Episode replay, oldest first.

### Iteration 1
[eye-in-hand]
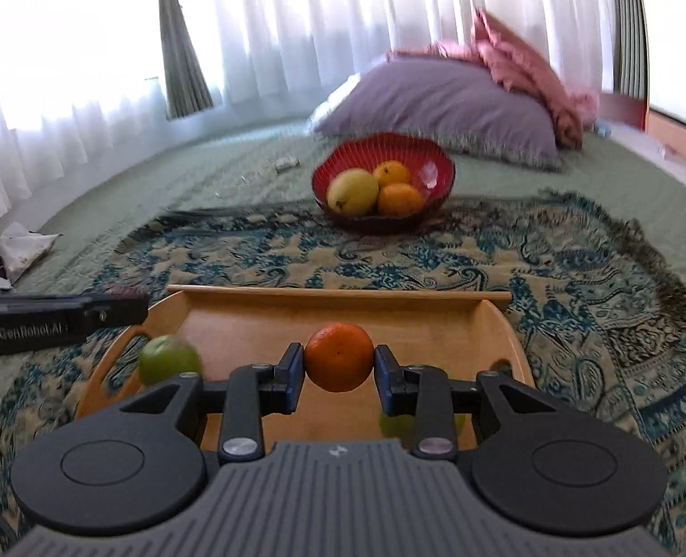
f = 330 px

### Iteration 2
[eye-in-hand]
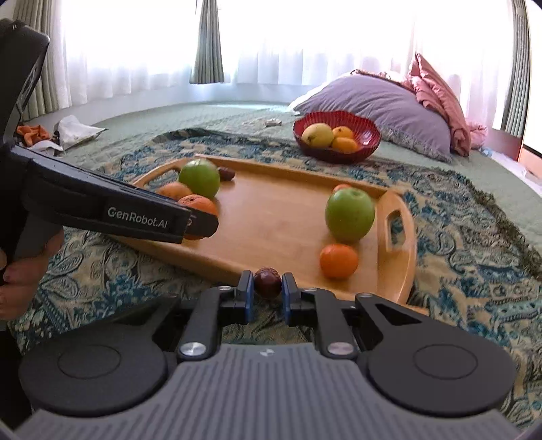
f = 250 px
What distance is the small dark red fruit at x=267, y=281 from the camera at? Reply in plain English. The depth is 5.1 inches.
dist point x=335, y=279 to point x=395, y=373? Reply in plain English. roughly 7.4 inches
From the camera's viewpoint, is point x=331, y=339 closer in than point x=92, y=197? Yes.
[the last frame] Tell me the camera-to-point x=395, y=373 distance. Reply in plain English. I'd say 1.7 inches.
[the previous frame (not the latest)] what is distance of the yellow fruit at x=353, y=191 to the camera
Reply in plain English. It's about 17.7 inches away.
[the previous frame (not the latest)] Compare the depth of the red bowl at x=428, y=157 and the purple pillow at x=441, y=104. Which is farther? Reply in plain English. That's the purple pillow.
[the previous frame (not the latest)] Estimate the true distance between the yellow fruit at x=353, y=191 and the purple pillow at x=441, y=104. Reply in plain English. Looks like 18.3 inches.
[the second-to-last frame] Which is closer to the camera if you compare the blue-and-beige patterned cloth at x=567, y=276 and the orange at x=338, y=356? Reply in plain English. Should be the orange.
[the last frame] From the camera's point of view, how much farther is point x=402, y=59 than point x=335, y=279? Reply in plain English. 37.6 inches farther.
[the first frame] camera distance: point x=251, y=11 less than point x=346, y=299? No.
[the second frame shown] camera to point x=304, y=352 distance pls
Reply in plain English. It's about 2.2 inches away.
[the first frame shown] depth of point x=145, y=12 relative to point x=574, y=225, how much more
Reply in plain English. Point x=145, y=12 is 26.5 inches farther back.
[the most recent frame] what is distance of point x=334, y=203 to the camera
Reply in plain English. Depth: 10.4 inches.
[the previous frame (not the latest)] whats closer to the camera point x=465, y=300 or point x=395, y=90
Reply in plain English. Looks like point x=465, y=300.
